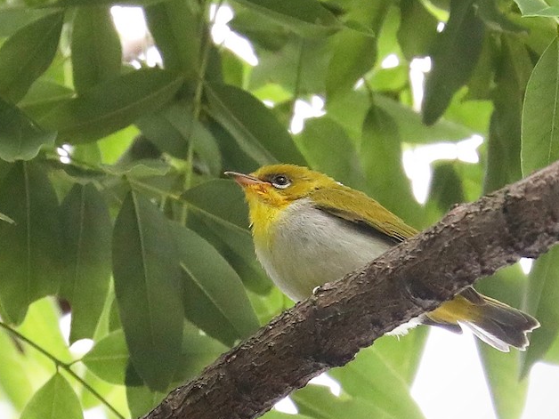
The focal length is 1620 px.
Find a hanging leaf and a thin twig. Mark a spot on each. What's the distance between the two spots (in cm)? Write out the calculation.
Hanging leaf: at (148, 290), depth ≈ 45.2 cm
Thin twig: at (6, 327), depth ≈ 46.0 cm
Gap in the image plane ≈ 4.2 cm
Depth gap = 46.0 − 45.2 = 0.8 cm
Straight-line distance = √(gap in the image plane² + depth gap²) = √(4.2² + 0.8²) = 4.3 cm
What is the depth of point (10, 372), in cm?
57.6
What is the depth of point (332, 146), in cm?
50.8
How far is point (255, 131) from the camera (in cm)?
49.1
